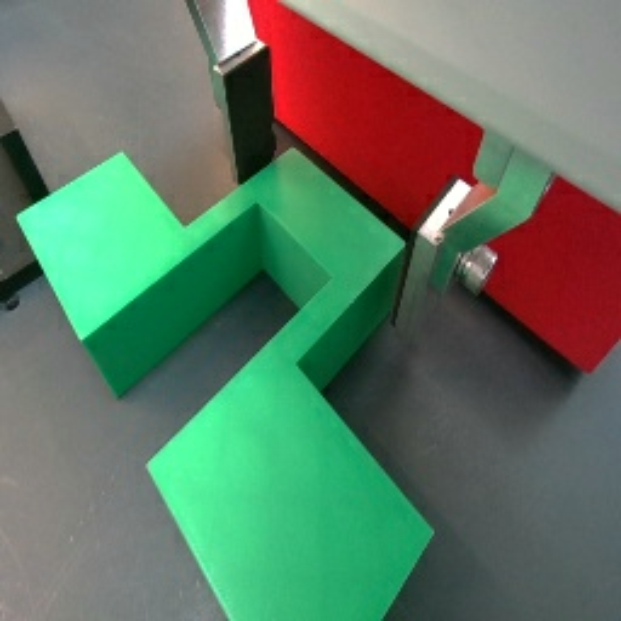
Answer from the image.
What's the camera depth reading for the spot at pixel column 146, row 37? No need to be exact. 28 cm
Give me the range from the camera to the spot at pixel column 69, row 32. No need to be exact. 28 cm
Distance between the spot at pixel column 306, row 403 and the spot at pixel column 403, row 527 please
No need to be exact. 3 cm
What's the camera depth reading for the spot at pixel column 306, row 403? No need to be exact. 11 cm
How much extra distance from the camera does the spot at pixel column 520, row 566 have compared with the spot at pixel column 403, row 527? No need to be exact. 2 cm
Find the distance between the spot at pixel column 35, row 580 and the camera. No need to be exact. 11 cm
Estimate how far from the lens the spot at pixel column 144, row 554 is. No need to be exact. 12 cm
